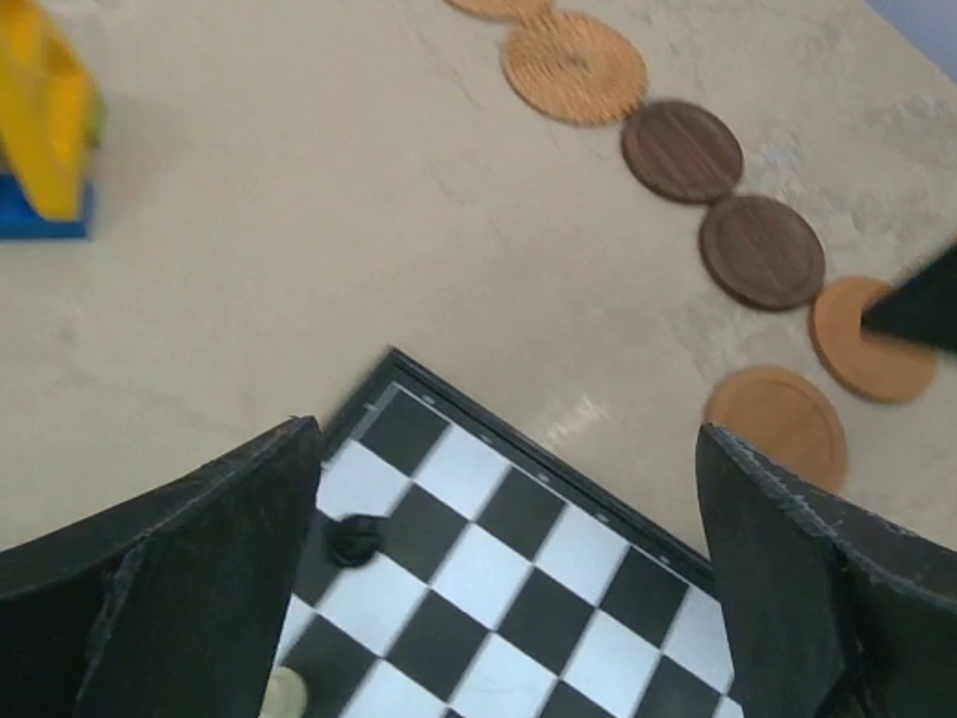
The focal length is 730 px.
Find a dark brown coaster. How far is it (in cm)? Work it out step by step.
Position in the image: (679, 149)
Edges: (640, 109), (724, 193)
Apparent size = √((724 - 640)² + (193 - 109)²) = 119 px
Real size ≈ 8.5 cm
Depth = focal length · real size / apparent size = 730 · 8.5 / 119 = 52.1 cm
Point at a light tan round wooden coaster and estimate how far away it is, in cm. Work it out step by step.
Position in the image: (881, 370)
Edges: (828, 284), (908, 400)
Apparent size = √((908 - 828)² + (400 - 284)²) = 141 px
Real size ≈ 8.9 cm
Depth = focal length · real size / apparent size = 730 · 8.9 / 141 = 46.1 cm
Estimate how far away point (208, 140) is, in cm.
43.5
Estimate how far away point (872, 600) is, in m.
0.069
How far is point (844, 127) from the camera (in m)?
0.564
